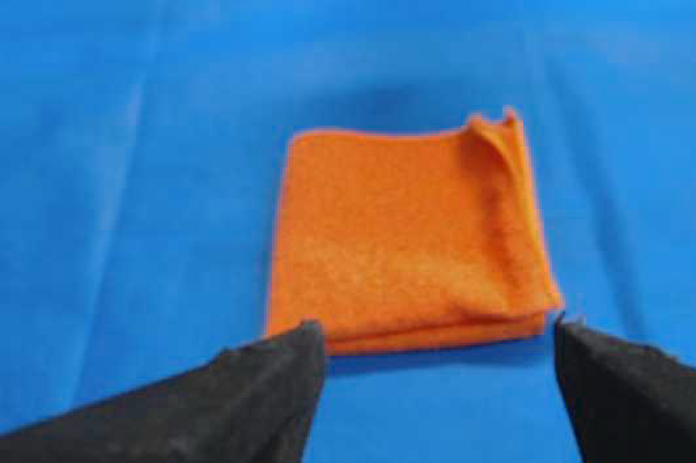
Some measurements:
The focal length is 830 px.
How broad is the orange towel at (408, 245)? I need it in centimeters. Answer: 14.3 centimeters.
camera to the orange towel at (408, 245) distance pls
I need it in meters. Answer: 0.439 meters.
